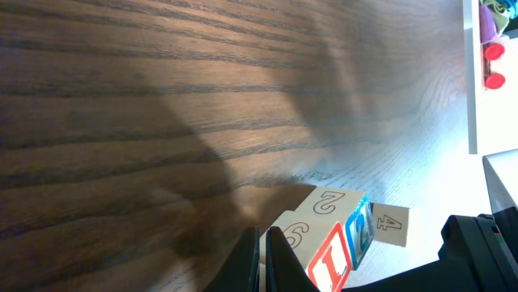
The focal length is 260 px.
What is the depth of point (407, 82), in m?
0.301
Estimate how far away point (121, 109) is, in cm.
8.0
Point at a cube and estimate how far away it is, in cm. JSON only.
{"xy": [332, 203], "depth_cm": 13.6}
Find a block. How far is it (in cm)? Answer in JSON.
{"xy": [391, 215], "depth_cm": 20.9}
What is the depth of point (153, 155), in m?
0.087
